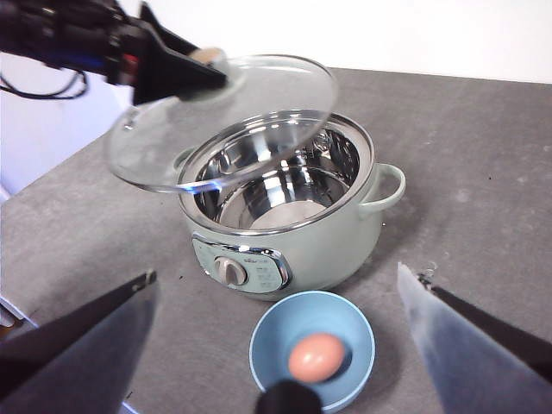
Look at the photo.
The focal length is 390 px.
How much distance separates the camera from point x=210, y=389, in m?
0.416 m.
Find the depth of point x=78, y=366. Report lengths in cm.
8.6 cm.
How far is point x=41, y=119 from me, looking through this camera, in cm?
131.1 cm.
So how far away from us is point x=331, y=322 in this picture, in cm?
41.8 cm.
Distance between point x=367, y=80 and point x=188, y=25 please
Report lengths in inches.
21.9 in.
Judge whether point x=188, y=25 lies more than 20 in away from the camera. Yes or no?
Yes.
